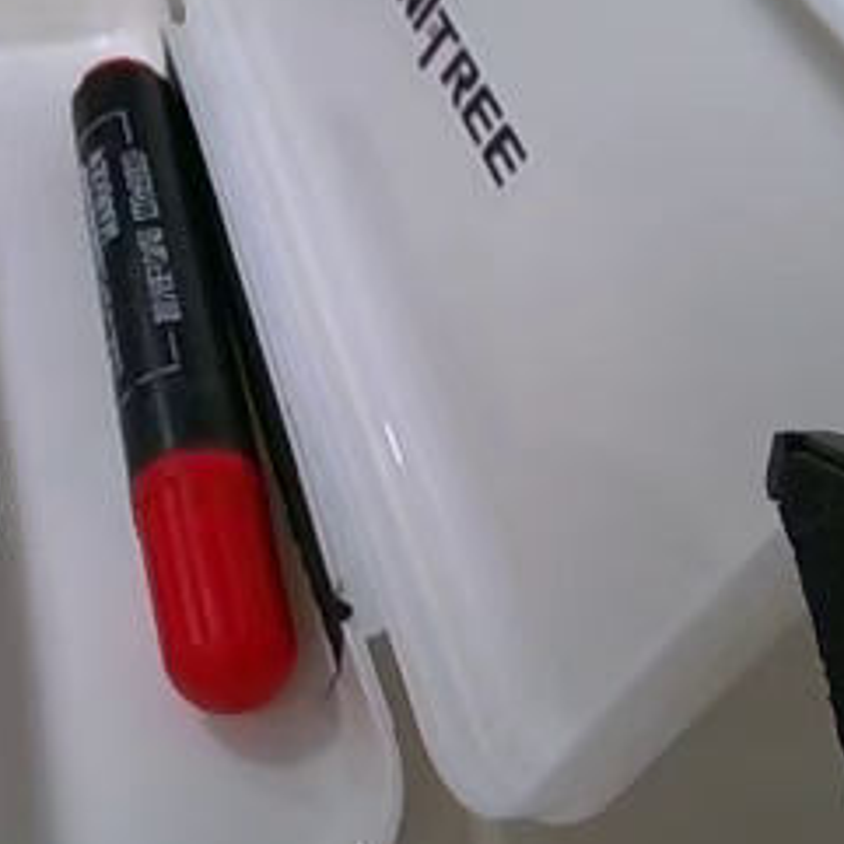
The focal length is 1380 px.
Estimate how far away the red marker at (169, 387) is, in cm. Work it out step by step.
True size ~ 1.7 cm
Opposite edges: (117, 396), (245, 376)
Apparent size = sqrt((245 - 117)**2 + (396 - 376)**2) = 130 px
Depth = focal length * true size / apparent size = 1380 * 1.7 / 130 = 18.0 cm
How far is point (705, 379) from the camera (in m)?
0.117
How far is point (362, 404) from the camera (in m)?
0.173
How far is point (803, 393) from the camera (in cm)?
10.5
